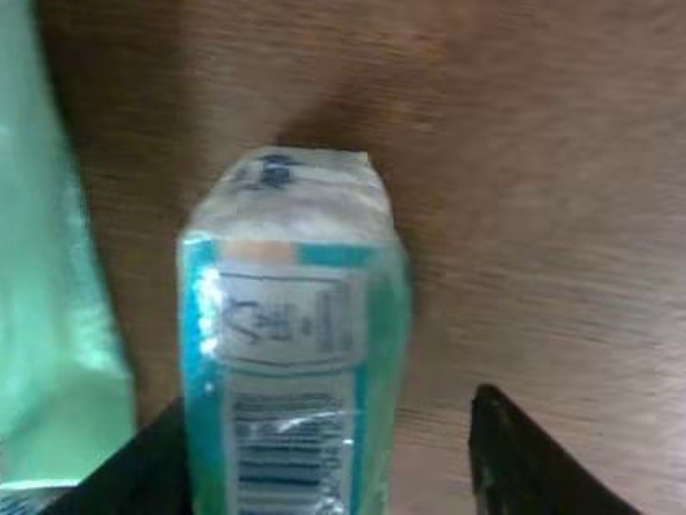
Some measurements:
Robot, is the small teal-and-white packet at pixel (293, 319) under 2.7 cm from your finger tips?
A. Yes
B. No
B.
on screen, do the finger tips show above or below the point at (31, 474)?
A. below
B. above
B.
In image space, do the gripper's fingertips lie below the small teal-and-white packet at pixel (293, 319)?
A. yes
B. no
A.
